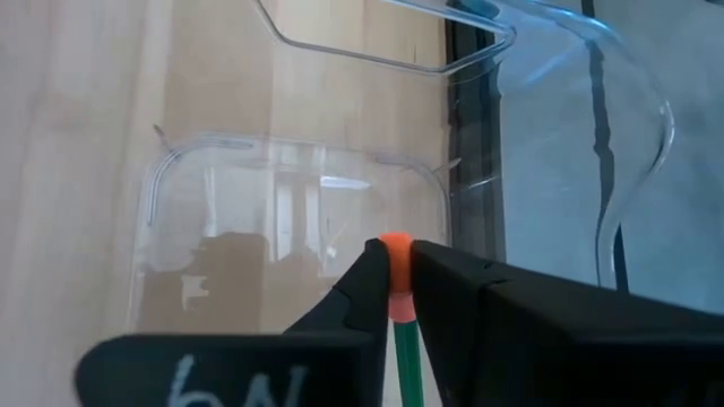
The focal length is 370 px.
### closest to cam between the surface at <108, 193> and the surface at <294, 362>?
The surface at <294, 362>

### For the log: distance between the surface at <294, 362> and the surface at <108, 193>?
0.154 m

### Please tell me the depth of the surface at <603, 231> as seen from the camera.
0.241 m

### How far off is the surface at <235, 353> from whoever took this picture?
0.035 m

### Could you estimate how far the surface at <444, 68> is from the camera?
0.221 m

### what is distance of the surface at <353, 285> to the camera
0.079 m

